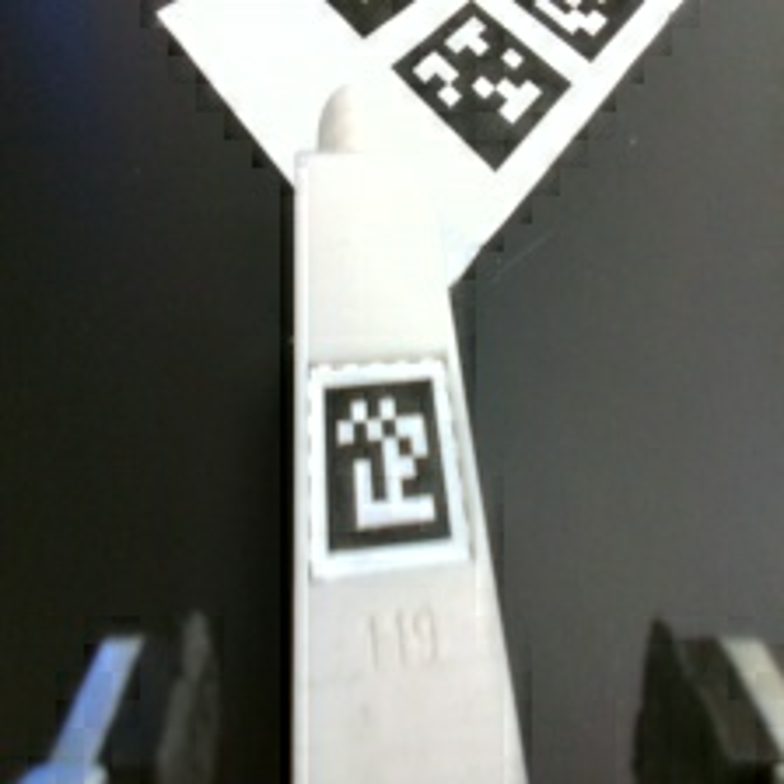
How wide does the black-and-white square tag at (386, 474) measure? Answer in millimetres. Return JSON.

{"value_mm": 24}

For this image, determine the depth of the black-and-white square tag at (386, 474). Answer in millimetres. Return JSON.

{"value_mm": 91}

